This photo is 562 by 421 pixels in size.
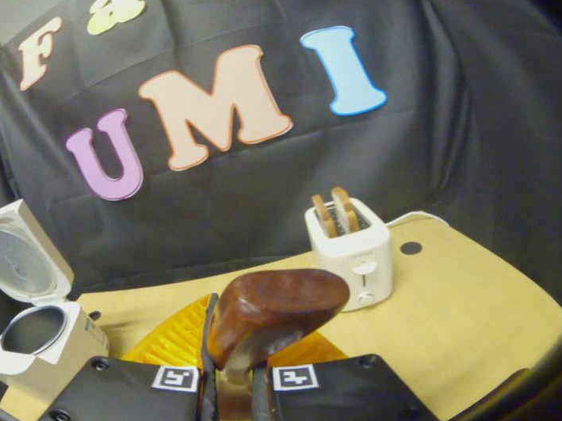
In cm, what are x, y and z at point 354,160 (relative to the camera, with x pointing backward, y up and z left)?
(-66.6, 15.1, -20.5)

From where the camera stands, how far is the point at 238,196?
699 millimetres

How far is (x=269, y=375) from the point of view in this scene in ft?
0.23

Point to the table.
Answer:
(464, 322)

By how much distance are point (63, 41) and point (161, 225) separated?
32.79 inches

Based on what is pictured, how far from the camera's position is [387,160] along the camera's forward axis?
65.2 centimetres

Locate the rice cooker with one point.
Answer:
(40, 349)

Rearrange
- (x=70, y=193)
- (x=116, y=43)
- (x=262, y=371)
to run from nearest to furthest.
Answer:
(x=262, y=371), (x=116, y=43), (x=70, y=193)

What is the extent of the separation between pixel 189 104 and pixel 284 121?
0.871 feet

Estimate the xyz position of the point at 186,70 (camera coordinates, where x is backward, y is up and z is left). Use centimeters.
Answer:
(-56.8, 44.2, 24.4)

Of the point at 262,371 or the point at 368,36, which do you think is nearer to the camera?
the point at 262,371

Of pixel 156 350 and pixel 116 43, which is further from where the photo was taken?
pixel 116 43

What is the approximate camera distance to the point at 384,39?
0.56 m

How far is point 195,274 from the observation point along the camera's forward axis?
745 millimetres

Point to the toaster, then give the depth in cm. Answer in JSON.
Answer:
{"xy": [354, 259], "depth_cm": 37.7}

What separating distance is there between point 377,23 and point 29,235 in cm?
106.7

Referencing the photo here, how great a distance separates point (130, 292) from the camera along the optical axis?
2.066 ft

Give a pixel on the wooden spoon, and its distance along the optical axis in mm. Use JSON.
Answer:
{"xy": [274, 305], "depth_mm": 63}

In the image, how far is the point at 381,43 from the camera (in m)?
0.56

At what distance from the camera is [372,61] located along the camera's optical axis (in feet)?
1.92

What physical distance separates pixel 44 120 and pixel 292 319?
0.93 metres
